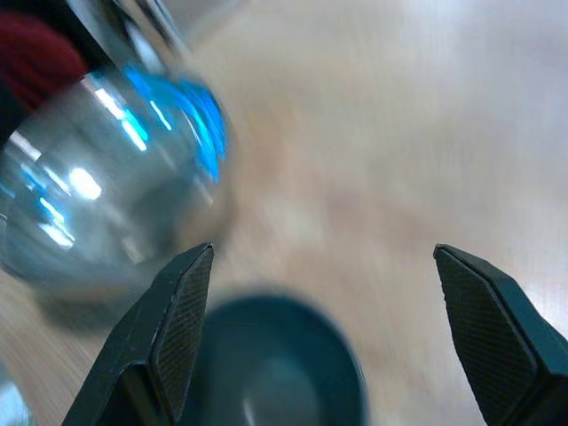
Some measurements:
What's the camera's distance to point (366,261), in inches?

about 8.4 in

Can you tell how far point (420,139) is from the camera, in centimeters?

about 24.5 cm

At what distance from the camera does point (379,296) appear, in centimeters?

about 19.8 cm

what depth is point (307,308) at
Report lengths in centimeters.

about 20.8 cm

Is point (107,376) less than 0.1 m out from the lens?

yep

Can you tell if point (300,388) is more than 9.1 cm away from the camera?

yep

